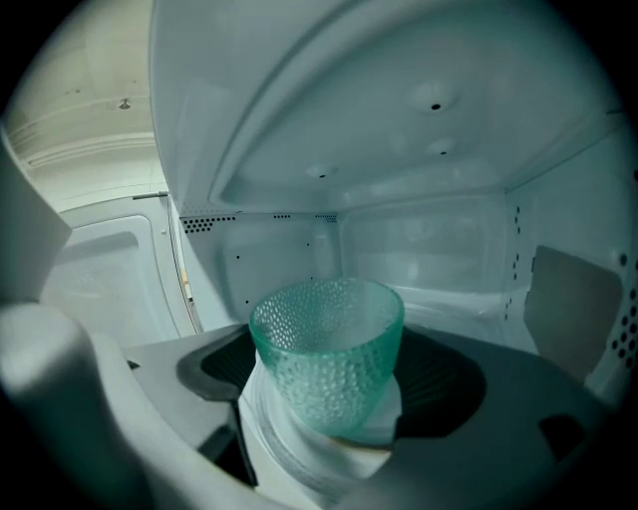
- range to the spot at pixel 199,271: 13.8 cm
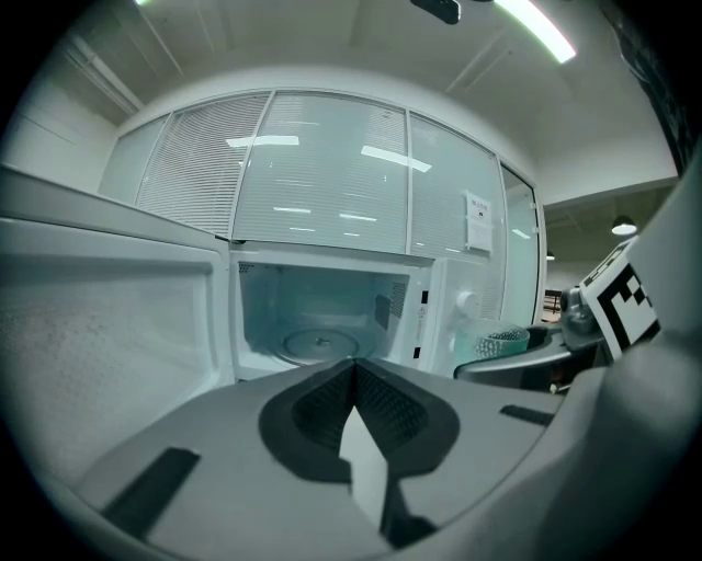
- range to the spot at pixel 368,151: 94.5 cm
